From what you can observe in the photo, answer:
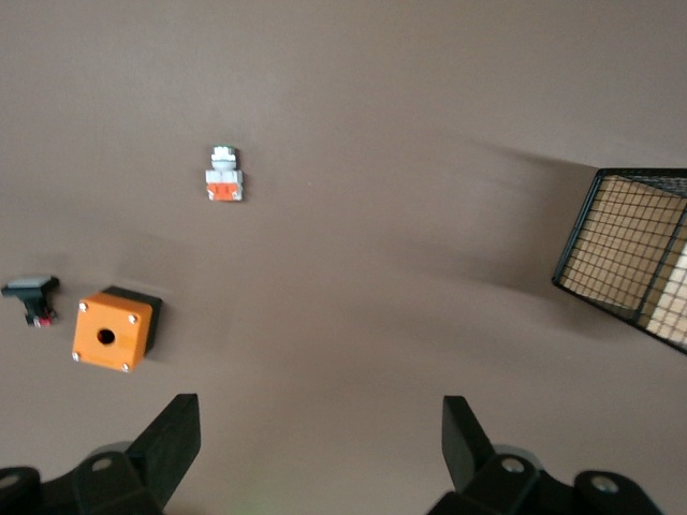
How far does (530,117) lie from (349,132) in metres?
0.222

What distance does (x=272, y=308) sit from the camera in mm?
551

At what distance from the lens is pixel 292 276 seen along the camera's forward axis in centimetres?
54.1

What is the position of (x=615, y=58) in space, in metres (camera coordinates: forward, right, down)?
(0.491, 0.320, -0.243)

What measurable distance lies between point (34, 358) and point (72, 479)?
0.585 m

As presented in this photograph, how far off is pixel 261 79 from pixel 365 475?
0.560m

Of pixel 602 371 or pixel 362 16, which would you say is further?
pixel 602 371

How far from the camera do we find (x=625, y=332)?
1.873ft

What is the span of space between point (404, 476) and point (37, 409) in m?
0.531

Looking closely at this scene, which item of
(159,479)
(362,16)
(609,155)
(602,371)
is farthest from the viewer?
(602,371)

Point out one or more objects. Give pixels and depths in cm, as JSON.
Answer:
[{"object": "orange box", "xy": [106, 333], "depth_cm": 49.9}]

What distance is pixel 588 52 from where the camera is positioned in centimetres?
48.9

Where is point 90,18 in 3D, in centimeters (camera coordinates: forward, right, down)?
(46.7, -29.0, -27.6)

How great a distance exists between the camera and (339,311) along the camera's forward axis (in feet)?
1.816

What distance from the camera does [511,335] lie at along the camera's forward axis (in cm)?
56.7

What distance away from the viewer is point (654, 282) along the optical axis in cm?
39.7

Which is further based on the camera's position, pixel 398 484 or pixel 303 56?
pixel 398 484

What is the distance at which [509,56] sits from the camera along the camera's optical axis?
1.600 ft
